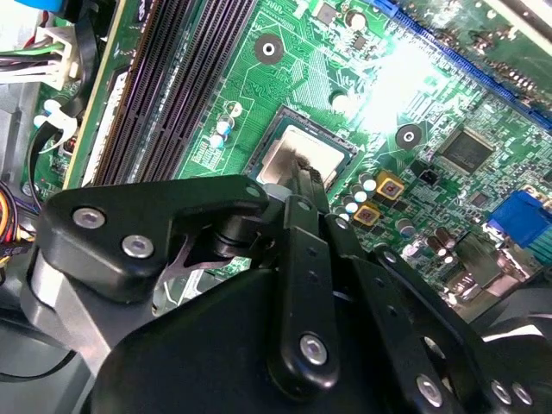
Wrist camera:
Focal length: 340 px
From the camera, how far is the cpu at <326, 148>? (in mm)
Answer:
Approximately 157 millimeters
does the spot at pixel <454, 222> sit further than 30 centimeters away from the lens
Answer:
No
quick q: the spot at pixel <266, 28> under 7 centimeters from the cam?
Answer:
No
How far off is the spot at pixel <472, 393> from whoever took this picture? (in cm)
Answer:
Approximately 8.5 centimeters
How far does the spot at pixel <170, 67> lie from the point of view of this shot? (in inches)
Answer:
Approximately 5.6 inches
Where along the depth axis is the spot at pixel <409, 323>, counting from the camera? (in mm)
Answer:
Approximately 84 millimeters
